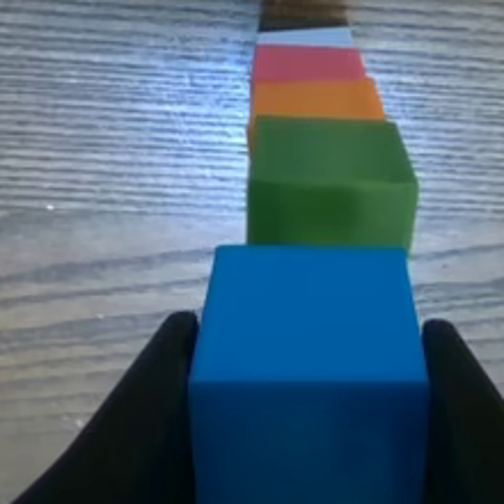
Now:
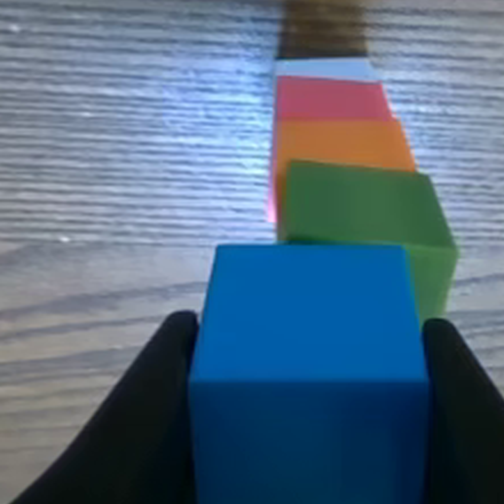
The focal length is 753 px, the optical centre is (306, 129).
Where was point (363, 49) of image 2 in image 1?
[344, 18]
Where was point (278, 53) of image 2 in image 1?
[261, 22]
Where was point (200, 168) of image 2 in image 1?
[185, 136]
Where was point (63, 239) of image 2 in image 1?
[48, 207]
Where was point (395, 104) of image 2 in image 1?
[377, 74]
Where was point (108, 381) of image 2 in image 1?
[91, 356]
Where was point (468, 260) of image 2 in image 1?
[449, 231]
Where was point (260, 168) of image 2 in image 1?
[242, 136]
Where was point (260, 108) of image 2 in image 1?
[244, 77]
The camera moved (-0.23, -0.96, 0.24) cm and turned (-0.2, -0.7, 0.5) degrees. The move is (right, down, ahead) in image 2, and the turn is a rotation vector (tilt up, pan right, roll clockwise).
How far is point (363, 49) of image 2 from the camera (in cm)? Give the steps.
Same point in image 1: (344, 18)
Lens distortion: small
Corrected for the turn = (344, 18) rotated by (0.2, 0.7, -0.5) degrees = (352, 15)
Disparity in y = 15 − 49 = -34 px
Pixels from centre = 15 − 129 = -114 px
Depth = (focal length × move down − pixels from centre × move ahead) ÷ disparity = (753 × (-0.96) − (-114) × 0.24) ÷ (-34) = (-722.88 − (-27.36)) ÷ (-34) = -695.52 ÷ (-34) = 20.5 cm
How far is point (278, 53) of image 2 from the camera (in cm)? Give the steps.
Same point in image 1: (261, 22)
Lens distortion: small
Corrected for the turn = (261, 22) rotated by (0.2, 0.7, -0.5) degrees = (269, 20)
Disparity in y = 20 − 53 = -33 px
Pixels from centre = 20 − 129 = -109 px
Depth = (focal length × move down − pixels from centre × move ahead) ÷ disparity = (753 × (-0.96) − (-109) × 0.24) ÷ (-33) = (-722.88 − (-26.16)) ÷ (-33) = -696.72 ÷ (-33) = 21.1 cm
